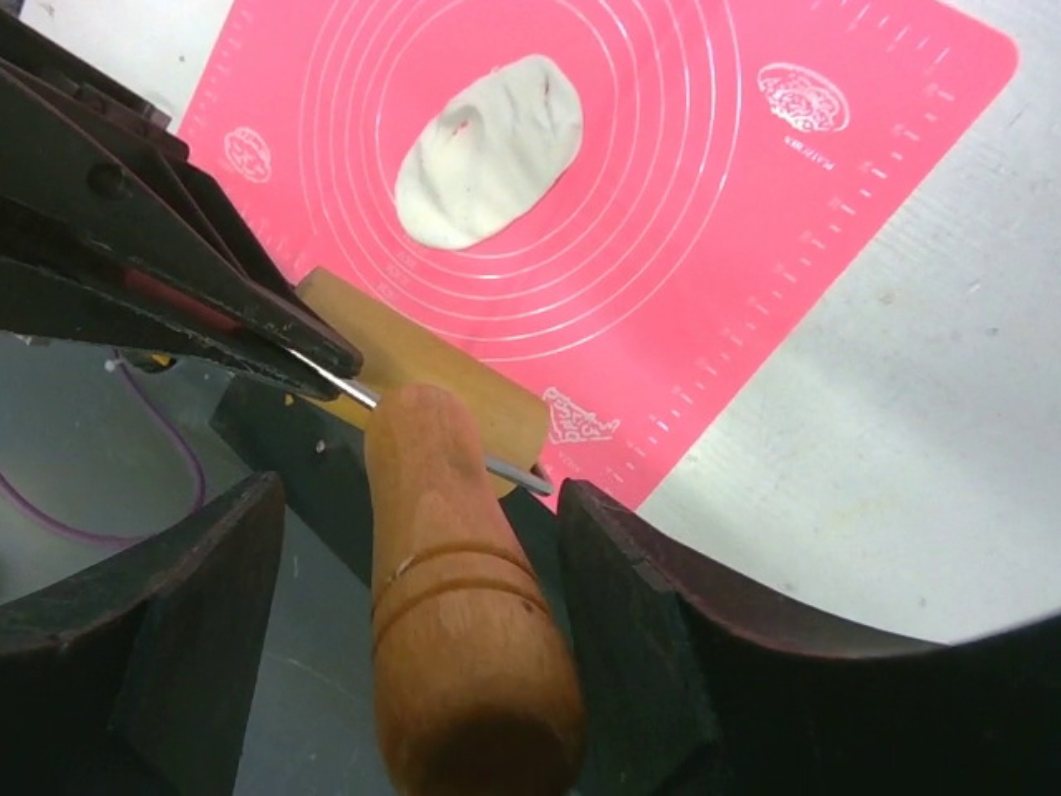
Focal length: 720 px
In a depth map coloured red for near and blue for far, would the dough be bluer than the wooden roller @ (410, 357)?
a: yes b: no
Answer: a
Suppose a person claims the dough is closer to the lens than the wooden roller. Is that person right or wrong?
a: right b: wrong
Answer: b
